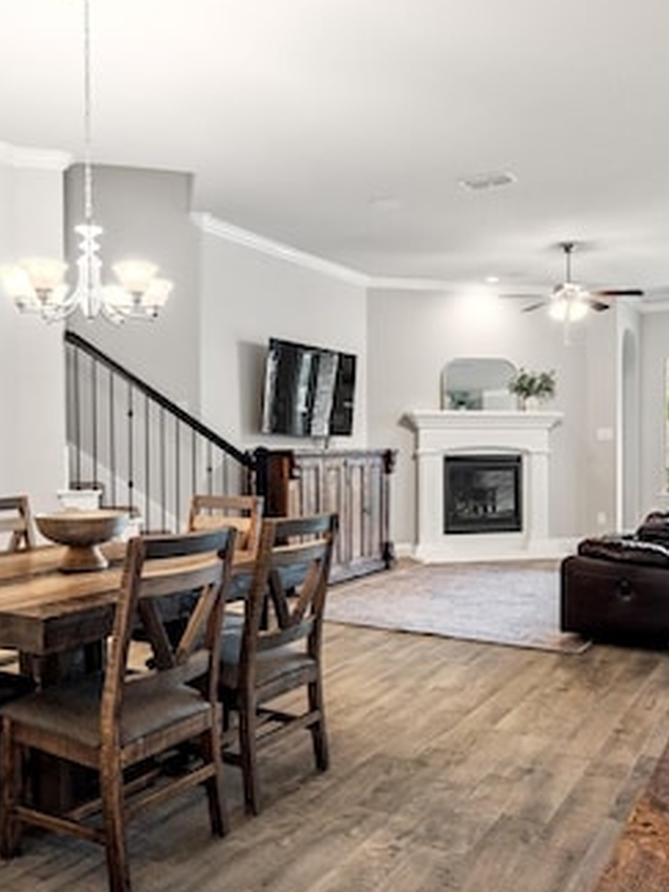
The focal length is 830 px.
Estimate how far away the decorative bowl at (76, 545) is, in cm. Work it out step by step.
Opposite edges: (34, 523), (128, 523)
True span: about 33.1 cm
Apparent span = 128 - 34 = 94 px
Depth = focal length * true span / apparent span = 830 * 33.1 / 94 = 292.3 cm
